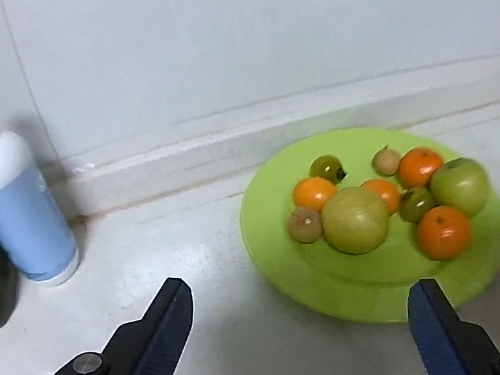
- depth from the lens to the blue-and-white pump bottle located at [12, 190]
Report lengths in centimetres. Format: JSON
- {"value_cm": 22.3}
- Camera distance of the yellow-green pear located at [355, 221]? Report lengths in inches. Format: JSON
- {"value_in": 11.0}
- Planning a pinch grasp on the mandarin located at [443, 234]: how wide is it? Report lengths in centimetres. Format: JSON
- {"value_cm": 4.2}
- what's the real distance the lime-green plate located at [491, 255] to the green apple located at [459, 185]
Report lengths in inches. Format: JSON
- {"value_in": 2.4}
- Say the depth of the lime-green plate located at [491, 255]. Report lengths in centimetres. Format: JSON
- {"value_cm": 27.3}
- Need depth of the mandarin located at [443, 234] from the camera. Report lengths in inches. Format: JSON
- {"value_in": 10.7}
